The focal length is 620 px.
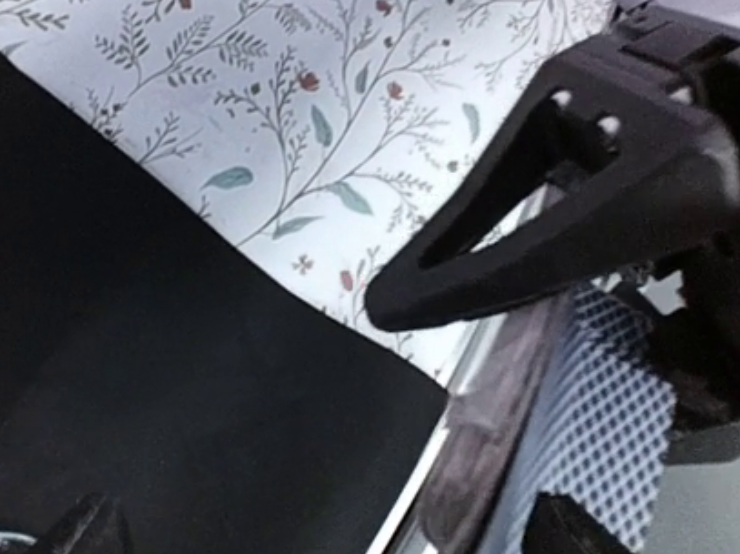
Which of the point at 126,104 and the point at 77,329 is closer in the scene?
the point at 77,329

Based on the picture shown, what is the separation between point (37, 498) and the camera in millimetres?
223

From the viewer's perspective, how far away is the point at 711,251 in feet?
0.415

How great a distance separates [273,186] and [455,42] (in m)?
0.171

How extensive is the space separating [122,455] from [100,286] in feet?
0.242

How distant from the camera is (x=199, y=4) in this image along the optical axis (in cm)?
29.1

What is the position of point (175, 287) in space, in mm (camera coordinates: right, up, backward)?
(-86, -6, -267)

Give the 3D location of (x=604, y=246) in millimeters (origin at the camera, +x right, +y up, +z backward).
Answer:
(42, 5, -107)

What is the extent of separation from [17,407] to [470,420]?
204 mm

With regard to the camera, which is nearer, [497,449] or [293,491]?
[497,449]

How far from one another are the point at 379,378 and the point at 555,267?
7.93 inches

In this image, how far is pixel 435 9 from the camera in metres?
0.378

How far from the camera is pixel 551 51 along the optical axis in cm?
43.8

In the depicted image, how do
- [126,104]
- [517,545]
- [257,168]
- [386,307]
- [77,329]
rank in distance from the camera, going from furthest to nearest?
[257,168]
[126,104]
[77,329]
[386,307]
[517,545]

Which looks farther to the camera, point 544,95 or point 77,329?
point 77,329

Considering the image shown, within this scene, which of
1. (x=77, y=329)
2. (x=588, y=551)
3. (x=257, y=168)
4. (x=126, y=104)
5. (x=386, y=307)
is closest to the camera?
(x=588, y=551)

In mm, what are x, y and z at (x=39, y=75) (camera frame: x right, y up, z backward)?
(-151, 90, -245)

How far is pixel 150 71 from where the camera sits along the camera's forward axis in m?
0.274

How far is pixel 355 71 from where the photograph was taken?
33.8 centimetres

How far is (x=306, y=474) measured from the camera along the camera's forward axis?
28.3 centimetres

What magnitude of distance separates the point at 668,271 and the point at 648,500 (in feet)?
0.227

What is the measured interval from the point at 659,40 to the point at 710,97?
20mm

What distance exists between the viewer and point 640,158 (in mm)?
101
